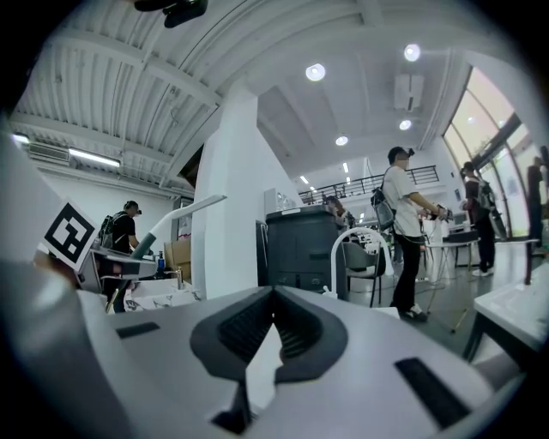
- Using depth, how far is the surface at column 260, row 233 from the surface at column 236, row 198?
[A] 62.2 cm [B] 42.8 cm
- [A]
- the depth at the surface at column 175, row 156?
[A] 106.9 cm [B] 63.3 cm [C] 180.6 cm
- [C]
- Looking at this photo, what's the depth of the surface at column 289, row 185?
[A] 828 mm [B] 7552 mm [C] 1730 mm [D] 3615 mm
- [D]
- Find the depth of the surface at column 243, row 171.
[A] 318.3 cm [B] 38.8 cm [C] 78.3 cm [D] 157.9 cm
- [C]
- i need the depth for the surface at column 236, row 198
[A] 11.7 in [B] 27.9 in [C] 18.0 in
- [B]
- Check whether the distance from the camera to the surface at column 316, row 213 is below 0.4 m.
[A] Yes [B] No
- [B]
